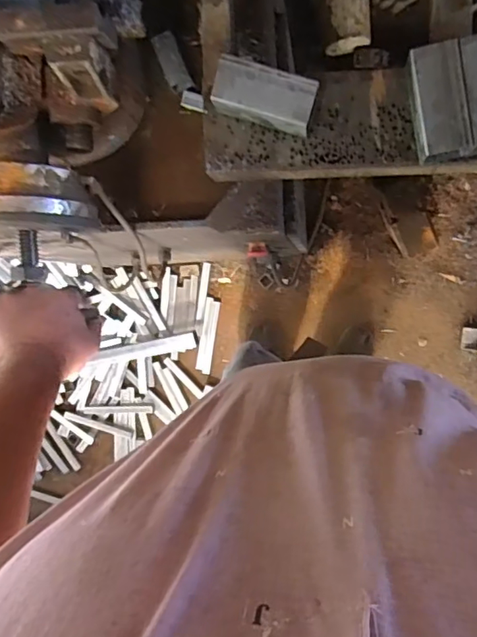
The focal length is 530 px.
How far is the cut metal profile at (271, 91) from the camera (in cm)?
53.6
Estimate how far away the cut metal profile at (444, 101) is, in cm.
52.2
